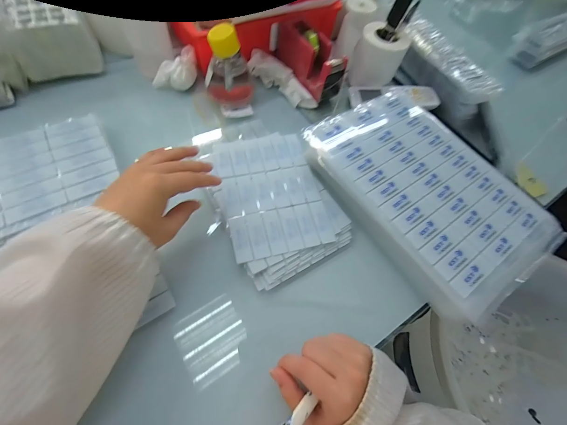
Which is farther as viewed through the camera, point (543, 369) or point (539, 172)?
point (543, 369)

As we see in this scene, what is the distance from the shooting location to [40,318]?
17.1 cm

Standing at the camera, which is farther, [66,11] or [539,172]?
[539,172]

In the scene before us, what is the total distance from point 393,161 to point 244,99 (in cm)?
27.1

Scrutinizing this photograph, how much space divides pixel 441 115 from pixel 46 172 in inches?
24.65

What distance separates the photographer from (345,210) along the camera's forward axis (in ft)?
1.193

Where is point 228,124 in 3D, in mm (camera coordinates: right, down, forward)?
(-89, -143, 423)

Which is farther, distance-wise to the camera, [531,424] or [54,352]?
[531,424]

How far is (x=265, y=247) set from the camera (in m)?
0.325

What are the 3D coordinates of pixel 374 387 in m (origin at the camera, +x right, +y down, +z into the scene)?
(0.083, 0.161, 0.240)

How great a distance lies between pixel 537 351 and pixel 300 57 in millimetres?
1002

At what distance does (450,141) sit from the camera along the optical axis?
15.22 inches

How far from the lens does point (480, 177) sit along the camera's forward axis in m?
0.359

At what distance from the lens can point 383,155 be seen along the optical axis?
35.9 cm

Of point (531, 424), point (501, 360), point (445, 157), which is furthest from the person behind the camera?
point (501, 360)

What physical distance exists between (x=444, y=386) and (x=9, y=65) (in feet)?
2.883

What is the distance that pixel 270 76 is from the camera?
0.471 m

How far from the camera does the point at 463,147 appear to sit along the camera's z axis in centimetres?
38.0

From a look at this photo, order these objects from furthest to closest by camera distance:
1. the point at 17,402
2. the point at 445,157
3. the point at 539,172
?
the point at 539,172
the point at 445,157
the point at 17,402

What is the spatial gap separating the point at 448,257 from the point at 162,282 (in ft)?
1.075

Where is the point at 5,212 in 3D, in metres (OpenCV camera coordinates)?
(-0.310, 0.000, 0.292)

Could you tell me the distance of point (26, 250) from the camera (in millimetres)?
194

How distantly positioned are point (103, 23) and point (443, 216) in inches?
24.37
